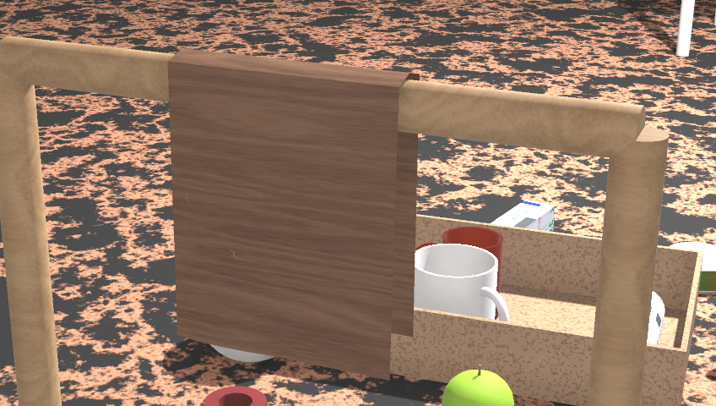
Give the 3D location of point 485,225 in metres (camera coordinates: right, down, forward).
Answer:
(0.151, 0.026, 1.387)

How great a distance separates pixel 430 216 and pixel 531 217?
0.177 m

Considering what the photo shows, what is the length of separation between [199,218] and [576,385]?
0.583 metres

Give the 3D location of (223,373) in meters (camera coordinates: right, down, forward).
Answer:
(-0.137, 0.173, 1.193)

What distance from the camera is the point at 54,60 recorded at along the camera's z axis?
67.2cm

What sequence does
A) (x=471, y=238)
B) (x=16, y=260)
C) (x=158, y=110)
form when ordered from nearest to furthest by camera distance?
1. (x=16, y=260)
2. (x=471, y=238)
3. (x=158, y=110)

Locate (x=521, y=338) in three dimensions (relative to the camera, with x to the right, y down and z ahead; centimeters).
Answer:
(15.8, 13.1, 113.6)

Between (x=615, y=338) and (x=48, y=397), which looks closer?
(x=615, y=338)

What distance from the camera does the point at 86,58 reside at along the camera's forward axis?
0.666 metres

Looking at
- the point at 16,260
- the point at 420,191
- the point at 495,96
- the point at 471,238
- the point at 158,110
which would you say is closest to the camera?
the point at 495,96

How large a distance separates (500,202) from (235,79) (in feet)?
3.570

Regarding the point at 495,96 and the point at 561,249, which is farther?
the point at 561,249

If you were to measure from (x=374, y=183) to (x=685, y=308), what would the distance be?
823mm

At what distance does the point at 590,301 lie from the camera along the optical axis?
135.9cm

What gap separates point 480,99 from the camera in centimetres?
58.5

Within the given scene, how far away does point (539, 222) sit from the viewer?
1.526m

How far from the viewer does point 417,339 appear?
117.4cm

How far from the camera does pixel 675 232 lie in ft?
5.178

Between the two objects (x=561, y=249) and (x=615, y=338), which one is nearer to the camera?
(x=615, y=338)

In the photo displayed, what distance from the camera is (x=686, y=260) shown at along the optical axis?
4.335ft

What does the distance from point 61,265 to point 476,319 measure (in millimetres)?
570

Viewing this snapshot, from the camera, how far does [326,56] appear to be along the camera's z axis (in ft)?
8.317

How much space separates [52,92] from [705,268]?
1.329 meters
